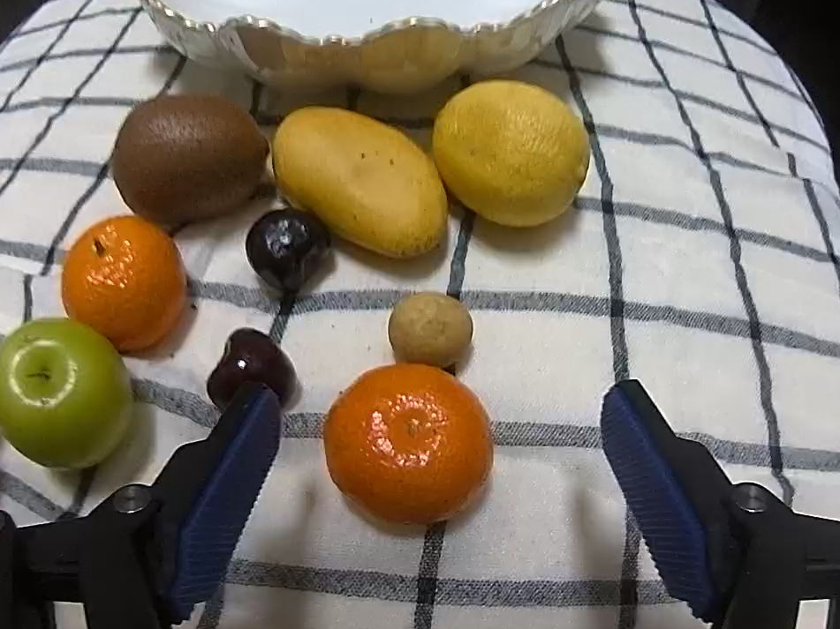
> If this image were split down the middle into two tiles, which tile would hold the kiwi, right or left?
left
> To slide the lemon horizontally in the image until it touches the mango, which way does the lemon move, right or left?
left
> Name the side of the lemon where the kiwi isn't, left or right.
right
